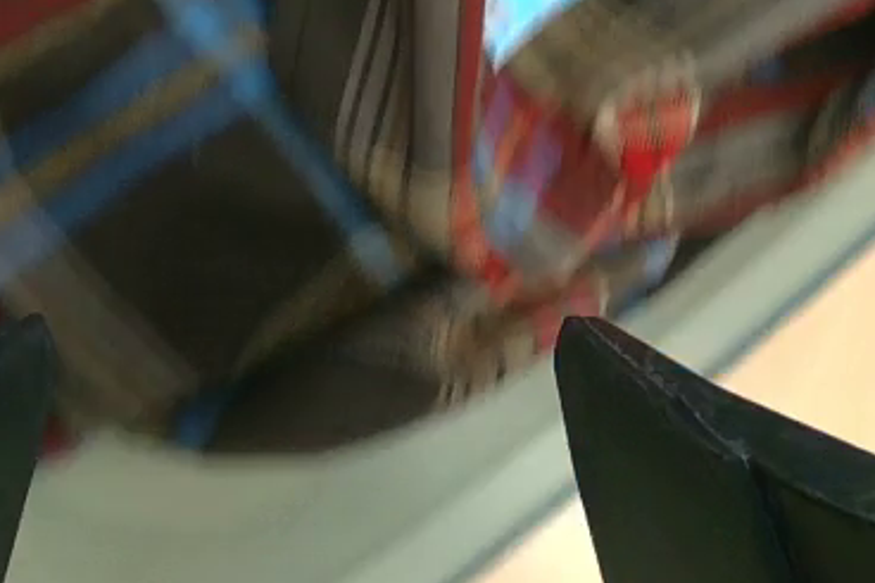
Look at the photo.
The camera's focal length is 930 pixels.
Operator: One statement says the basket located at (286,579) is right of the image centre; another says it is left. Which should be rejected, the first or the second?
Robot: The first
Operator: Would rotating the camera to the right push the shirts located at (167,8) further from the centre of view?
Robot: Yes
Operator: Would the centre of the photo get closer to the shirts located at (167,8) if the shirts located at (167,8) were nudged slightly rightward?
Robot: Yes
